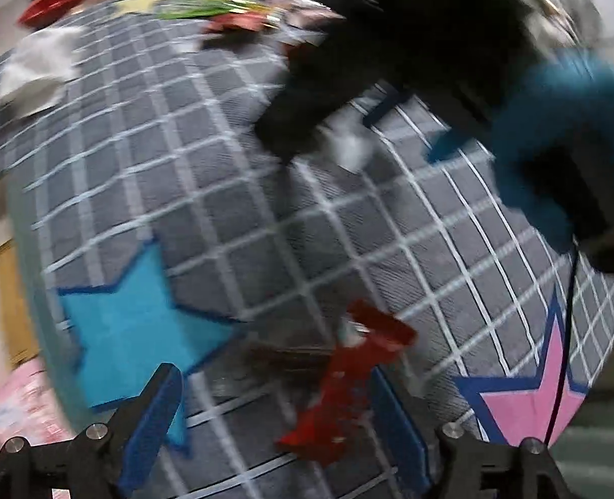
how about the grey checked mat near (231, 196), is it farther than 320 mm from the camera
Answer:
no
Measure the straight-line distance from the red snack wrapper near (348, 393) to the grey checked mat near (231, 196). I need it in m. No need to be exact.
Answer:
0.14 m
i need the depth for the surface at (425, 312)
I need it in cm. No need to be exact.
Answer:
20 cm
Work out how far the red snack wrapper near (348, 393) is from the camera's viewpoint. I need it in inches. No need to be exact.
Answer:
6 in
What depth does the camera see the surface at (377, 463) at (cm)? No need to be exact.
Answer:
15 cm
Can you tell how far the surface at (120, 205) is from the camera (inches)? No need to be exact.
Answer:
7 in
